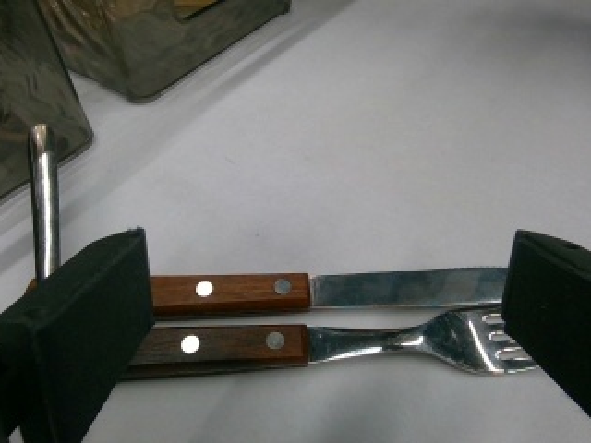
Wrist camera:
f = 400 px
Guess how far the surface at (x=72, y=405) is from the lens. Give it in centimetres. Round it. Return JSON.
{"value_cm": 6}

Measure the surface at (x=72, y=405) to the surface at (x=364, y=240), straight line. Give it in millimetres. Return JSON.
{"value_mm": 124}

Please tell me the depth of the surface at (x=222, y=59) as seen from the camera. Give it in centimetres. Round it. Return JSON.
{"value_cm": 25}

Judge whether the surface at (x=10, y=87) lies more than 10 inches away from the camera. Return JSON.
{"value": false}

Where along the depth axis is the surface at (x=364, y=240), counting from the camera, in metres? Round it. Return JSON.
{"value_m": 0.17}

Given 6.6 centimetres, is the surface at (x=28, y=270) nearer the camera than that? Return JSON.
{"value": false}

